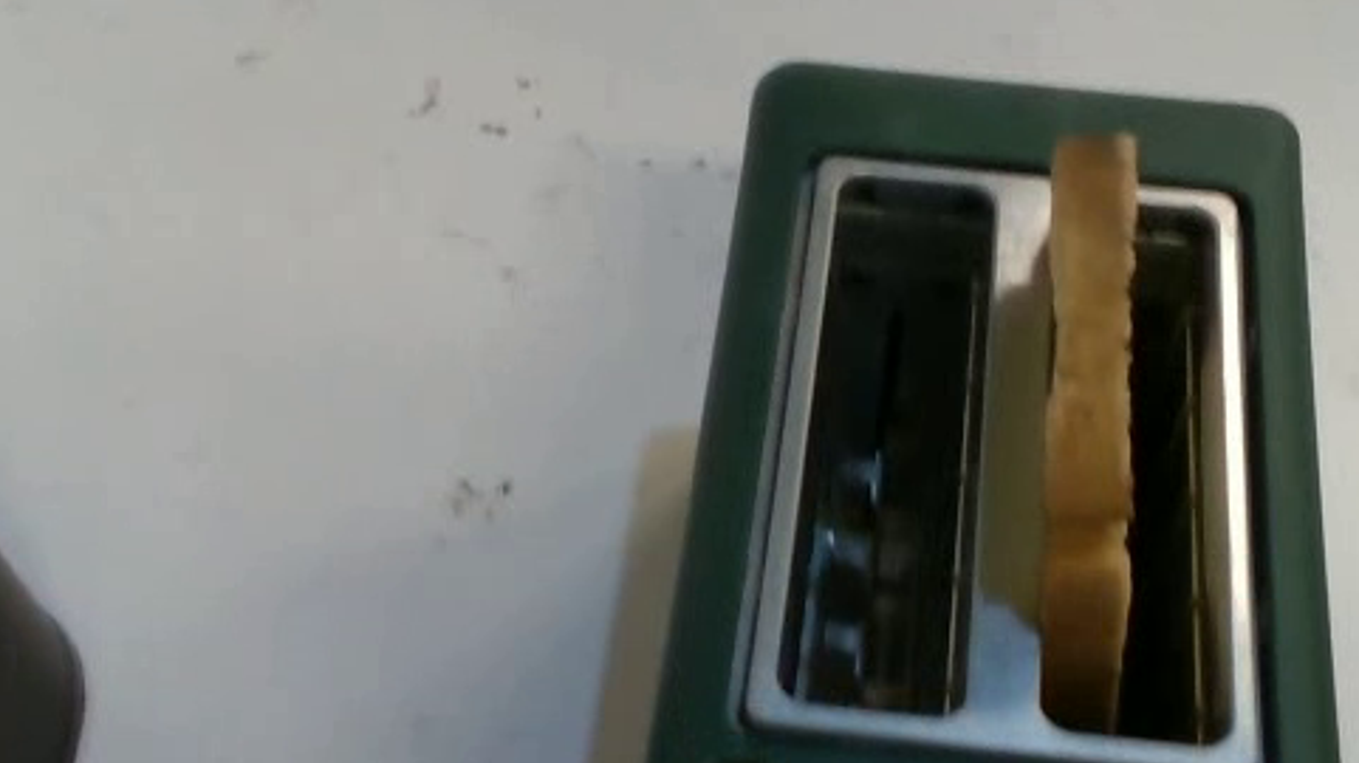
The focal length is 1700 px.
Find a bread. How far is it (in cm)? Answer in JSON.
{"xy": [1086, 600], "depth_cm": 30.7}
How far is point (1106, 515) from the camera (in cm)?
29.4
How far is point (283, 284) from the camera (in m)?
0.550
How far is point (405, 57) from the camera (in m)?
0.609
